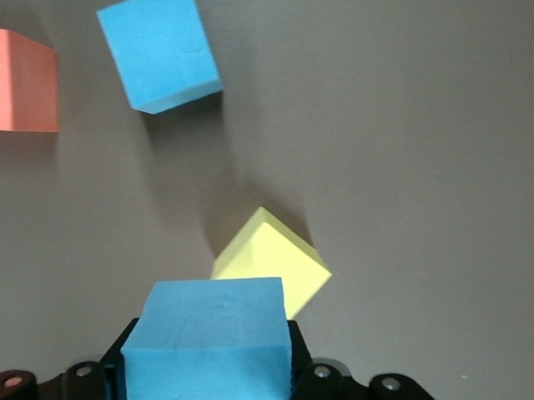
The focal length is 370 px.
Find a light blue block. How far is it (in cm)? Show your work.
Location: (154, 34)
Endpoints: (116, 65), (205, 33)
Span in pixels = √((205 − 116)² + (65 − 33)²) = 95 px
Physical span ≈ 5.9 cm
Depth = focal length × physical span / span in pixels = 370 × 5.9 / 95 = 23.0 cm
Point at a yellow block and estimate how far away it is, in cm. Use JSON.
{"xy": [266, 249], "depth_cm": 25.1}
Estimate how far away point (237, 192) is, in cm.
30.3
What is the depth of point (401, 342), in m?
0.328
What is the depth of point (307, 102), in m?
0.288
